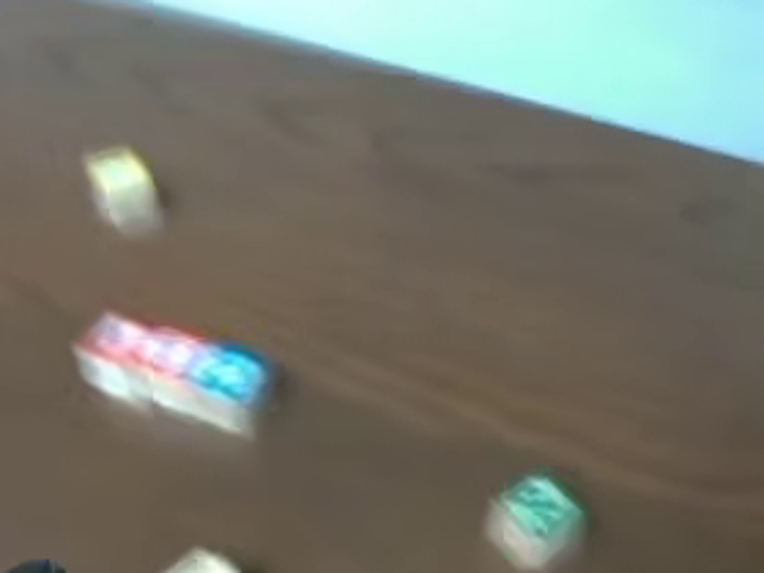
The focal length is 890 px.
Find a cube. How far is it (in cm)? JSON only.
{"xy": [538, 514], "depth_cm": 42.9}
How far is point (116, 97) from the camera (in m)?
0.682
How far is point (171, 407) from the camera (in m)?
0.482
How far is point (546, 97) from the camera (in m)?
0.769
